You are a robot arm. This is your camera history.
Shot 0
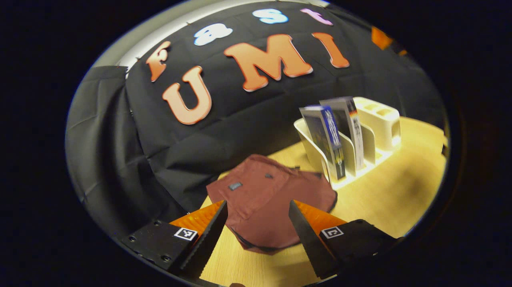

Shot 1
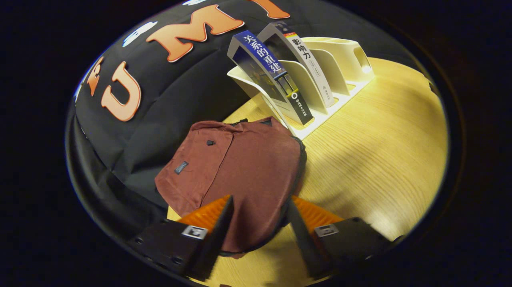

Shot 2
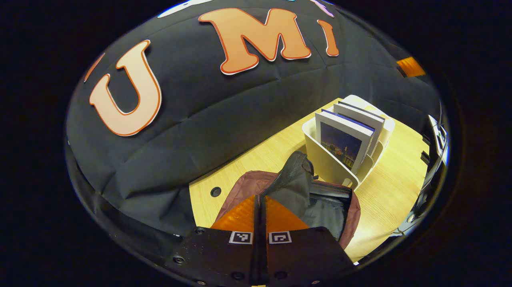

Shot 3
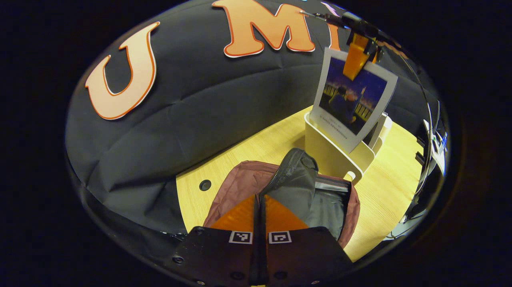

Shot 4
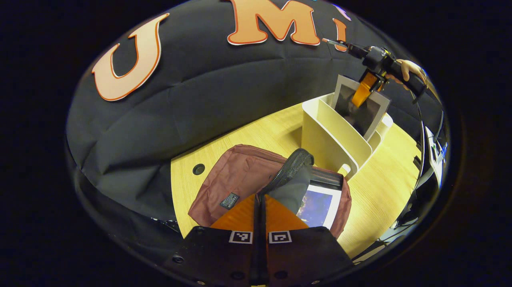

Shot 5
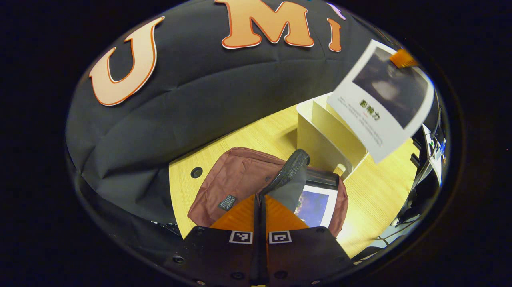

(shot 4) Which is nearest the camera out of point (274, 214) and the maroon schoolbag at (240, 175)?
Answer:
Point (274, 214)
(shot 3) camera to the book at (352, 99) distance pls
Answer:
~19.2 cm
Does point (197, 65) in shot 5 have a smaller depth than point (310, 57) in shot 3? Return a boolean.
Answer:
True
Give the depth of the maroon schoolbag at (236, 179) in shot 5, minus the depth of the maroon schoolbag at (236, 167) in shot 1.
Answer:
8.7 cm
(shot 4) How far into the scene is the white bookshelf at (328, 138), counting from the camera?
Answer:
~27.0 cm
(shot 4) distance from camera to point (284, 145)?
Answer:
~47.8 cm
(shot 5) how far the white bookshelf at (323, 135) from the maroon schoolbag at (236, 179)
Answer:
~24.9 cm
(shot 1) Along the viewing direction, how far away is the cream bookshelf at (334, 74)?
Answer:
~18.9 cm
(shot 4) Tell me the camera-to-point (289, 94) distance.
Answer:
~50.5 cm
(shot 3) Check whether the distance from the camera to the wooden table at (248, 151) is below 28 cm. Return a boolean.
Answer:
False
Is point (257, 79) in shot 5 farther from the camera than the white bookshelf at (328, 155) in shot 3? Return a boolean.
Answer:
True
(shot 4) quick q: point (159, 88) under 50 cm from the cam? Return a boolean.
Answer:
True
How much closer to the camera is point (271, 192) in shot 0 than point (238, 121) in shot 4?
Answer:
14.2 cm
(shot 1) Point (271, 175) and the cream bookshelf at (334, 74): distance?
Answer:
~26.1 cm
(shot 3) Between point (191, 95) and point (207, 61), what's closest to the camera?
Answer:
Point (207, 61)
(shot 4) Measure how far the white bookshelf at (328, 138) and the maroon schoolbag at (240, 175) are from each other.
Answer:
~24.2 cm
